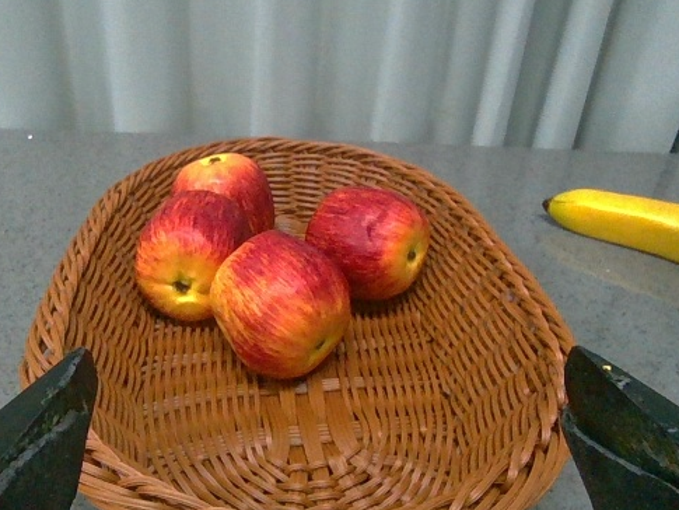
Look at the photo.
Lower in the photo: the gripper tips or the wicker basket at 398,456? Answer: the wicker basket at 398,456
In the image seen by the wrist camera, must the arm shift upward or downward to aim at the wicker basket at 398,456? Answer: down
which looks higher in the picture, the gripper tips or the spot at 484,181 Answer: the spot at 484,181
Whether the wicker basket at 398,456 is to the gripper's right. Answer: yes
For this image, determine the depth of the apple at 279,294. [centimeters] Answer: 25.9 centimetres
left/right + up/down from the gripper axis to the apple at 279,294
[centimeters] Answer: 0.5 centimetres left, 8.2 centimetres down
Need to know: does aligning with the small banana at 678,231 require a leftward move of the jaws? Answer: no
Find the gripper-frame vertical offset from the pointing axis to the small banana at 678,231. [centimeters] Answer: 13.4 centimetres down
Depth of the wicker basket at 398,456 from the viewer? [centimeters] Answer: 25.0 centimetres
